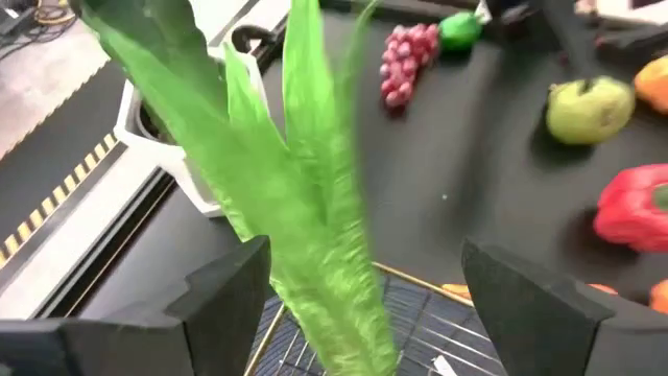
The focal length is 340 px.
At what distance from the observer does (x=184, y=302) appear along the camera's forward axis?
6.3 centimetres

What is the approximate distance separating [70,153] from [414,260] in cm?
184.1

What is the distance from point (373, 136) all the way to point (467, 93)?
0.146 meters

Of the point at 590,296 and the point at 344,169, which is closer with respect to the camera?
the point at 590,296

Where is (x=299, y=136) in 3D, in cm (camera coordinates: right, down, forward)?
(-1.6, -2.4, 14.7)

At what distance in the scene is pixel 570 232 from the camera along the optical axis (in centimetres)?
35.2

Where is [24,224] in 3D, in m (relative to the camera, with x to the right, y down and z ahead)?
(-1.313, 0.138, 1.406)

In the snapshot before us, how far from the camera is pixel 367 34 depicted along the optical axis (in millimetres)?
547

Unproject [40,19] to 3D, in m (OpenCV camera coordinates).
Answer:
(-1.980, -1.145, 2.238)

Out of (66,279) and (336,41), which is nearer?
(66,279)

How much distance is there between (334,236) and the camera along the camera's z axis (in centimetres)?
16.1

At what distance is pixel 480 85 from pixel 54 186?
1781 mm

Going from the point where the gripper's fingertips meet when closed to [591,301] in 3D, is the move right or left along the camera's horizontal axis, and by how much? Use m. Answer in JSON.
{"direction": "right", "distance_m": 0.039}

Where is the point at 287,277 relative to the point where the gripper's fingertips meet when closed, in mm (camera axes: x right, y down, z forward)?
(-35, 25, 62)

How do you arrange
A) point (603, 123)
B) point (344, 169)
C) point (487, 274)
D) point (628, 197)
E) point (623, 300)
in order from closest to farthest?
point (623, 300) → point (487, 274) → point (344, 169) → point (628, 197) → point (603, 123)

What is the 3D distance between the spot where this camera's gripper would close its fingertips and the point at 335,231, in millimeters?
52

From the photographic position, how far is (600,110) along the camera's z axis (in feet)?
1.160

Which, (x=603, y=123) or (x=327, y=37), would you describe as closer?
(x=603, y=123)

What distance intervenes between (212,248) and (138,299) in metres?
0.093

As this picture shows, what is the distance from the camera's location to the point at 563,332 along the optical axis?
0.065 m

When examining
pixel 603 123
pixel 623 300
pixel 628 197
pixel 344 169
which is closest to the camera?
pixel 623 300

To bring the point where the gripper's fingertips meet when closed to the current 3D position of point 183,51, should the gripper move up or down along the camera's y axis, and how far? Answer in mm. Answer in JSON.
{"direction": "up", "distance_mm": 123}

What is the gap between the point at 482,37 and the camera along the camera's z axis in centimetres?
51.3

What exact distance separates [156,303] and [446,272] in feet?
1.060

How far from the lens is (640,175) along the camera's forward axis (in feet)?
0.984

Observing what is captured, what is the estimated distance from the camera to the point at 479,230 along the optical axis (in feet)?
1.193

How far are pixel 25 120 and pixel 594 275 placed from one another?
245.5cm
